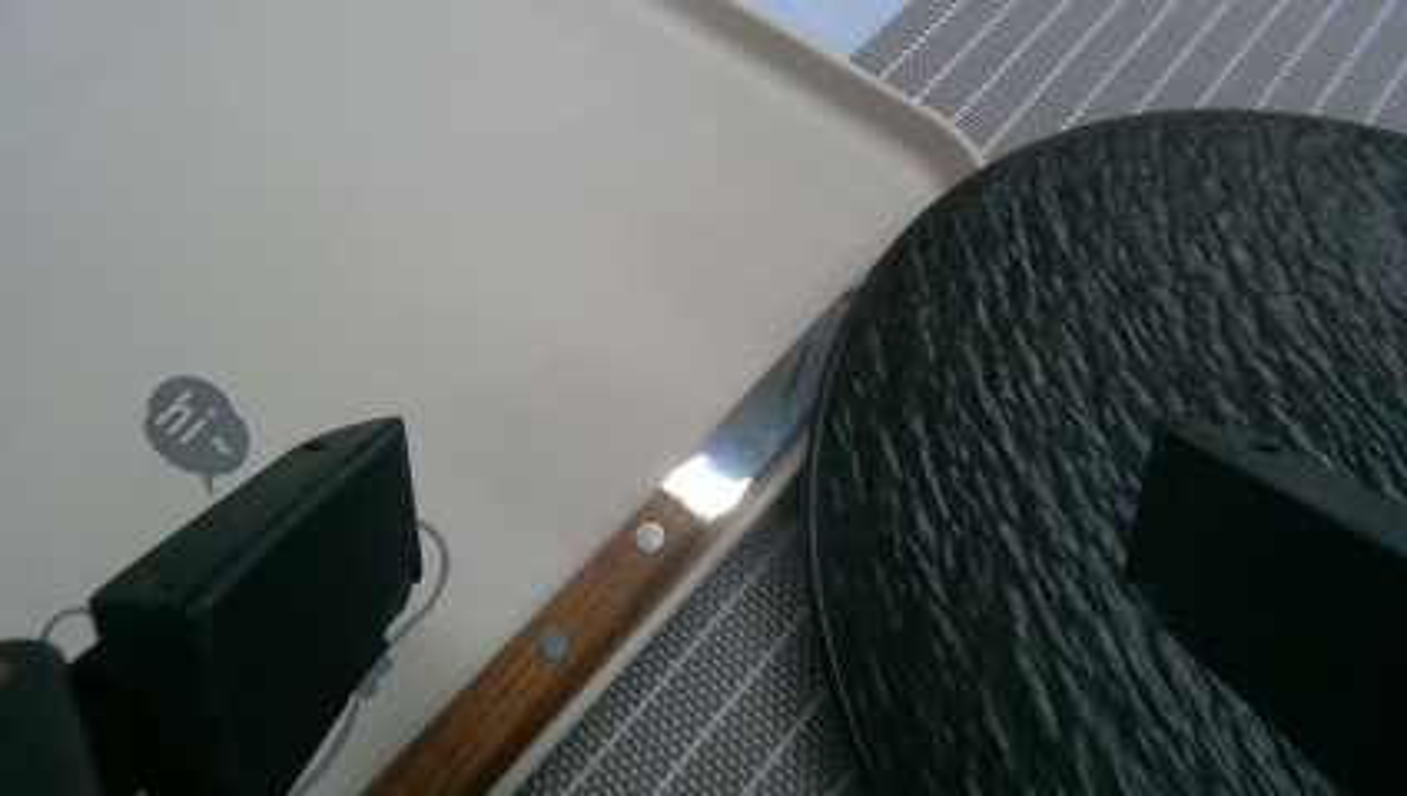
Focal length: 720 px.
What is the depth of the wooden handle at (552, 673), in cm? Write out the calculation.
Physical span ≈ 1.6 cm
Opposite edges: (516, 639), (573, 694)
Apparent span = √((573 − 516)² + (694 − 639)²) = 79 px
Distance from the camera = focal length × physical span ÷ apparent span = 720 × 1.6 ÷ 79 = 14.6 cm
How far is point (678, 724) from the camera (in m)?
0.14
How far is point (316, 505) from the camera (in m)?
0.07
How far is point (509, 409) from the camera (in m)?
0.17
